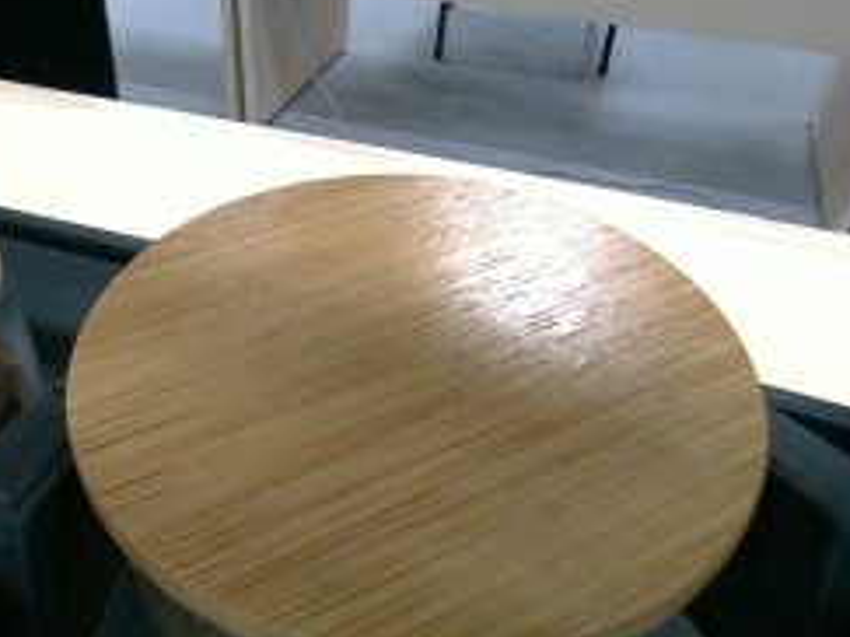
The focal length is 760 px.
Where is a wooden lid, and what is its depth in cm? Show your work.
Location: (421, 428)
Edge pixels: (71, 437), (764, 437)
Apparent size = 764 - 71 = 693 px
Real size ~ 5.4 cm
Distance from the camera = focal length * real size / apparent size = 760 * 5.4 / 693 = 5.9 cm
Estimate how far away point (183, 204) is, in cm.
28.0
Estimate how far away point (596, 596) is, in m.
0.050
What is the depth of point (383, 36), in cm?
211.9
